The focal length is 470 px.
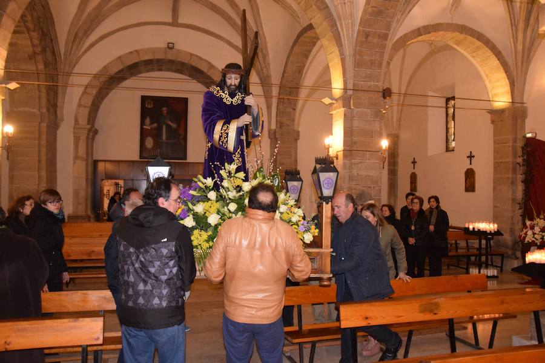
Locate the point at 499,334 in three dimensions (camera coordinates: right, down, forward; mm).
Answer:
(2823, 1898, 5809)

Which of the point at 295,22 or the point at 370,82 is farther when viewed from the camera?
the point at 295,22

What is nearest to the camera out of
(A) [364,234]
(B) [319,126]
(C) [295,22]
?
(A) [364,234]

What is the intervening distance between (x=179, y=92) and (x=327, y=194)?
50.1 feet

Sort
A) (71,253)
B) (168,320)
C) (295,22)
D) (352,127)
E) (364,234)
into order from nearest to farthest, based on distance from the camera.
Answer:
(168,320) < (364,234) < (71,253) < (352,127) < (295,22)

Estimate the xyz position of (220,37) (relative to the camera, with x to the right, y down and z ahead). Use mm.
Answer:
(-1713, -4757, 15477)

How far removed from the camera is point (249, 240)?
2904 millimetres

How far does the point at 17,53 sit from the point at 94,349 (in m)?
11.0

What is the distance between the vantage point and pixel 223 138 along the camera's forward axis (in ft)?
14.0

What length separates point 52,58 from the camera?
13.4 m

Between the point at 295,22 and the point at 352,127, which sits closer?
the point at 352,127

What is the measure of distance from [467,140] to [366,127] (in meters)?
5.50

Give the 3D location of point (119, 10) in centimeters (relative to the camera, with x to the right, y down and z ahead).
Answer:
(-481, -538, 1472)

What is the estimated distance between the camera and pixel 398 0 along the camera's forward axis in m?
9.49

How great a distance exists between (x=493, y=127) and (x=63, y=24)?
484 inches

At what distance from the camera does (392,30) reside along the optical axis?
9820mm

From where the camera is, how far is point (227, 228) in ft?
9.61

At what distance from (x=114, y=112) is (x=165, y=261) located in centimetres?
1602

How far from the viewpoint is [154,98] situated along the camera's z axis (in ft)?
59.0

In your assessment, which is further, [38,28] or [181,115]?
[181,115]

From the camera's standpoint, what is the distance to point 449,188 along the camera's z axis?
568 inches

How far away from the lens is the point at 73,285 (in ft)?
28.8

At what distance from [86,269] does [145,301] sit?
8.76 metres
